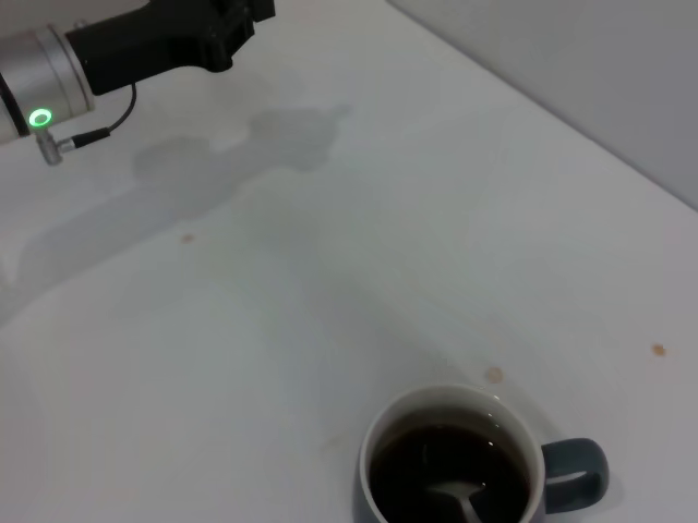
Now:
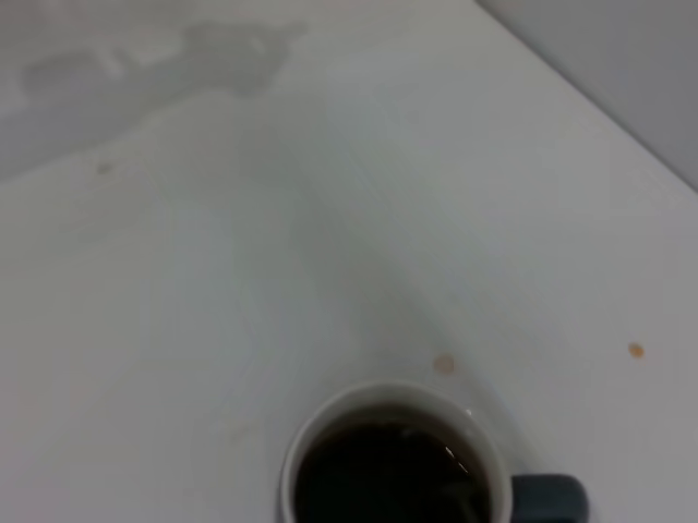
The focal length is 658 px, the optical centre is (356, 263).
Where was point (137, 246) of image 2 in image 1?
[229, 299]
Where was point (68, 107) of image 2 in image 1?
[160, 192]
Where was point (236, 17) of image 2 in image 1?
[290, 107]
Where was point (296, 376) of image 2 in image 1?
[370, 393]
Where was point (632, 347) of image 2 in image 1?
[654, 347]
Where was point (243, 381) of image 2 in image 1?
[327, 400]
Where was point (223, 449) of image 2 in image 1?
[316, 456]
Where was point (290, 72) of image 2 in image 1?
[339, 147]
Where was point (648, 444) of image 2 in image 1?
[675, 429]
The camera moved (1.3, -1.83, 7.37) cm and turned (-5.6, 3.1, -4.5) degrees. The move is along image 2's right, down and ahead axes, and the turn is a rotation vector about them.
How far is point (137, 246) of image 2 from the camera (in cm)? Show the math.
In image 1: (229, 299)
Lens distortion: small
Without the rotation = (229, 299) rotated by (5.6, -3.1, 4.5) degrees = (192, 223)
Disparity in x = 192 - 137 = 55 px
Pixels from centre = 192 - 356 = -164 px
Depth = (focal length × move right - pixels from centre × move ahead) / disparity = (658 × 1.3 - (-164) × 7.37) / 55 = (855.4 - (-1208.68)) / 55 = 2064.08 / 55 = 37.5 cm
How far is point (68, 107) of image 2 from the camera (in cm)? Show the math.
In image 1: (160, 192)
Lens distortion: small
Without the rotation = (160, 192) rotated by (5.6, -3.1, 4.5) degrees = (126, 107)
Disparity in x = 126 - 68 = 58 px
Pixels from centre = 126 - 356 = -230 px
Depth = (focal length × move right - pixels from centre × move ahead) / disparity = (658 × 1.3 - (-230) × 7.37) / 58 = (855.4 - (-1695.1)) / 58 = 2550.5 / 58 = 44.0 cm
